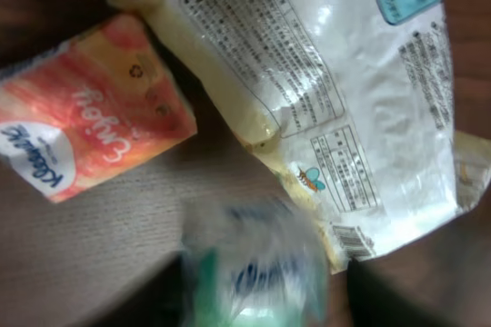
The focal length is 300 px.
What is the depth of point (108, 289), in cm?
18.5
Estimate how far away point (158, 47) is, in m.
0.120
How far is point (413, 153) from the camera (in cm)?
12.6
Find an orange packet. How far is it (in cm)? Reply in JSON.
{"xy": [81, 112], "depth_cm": 11.0}
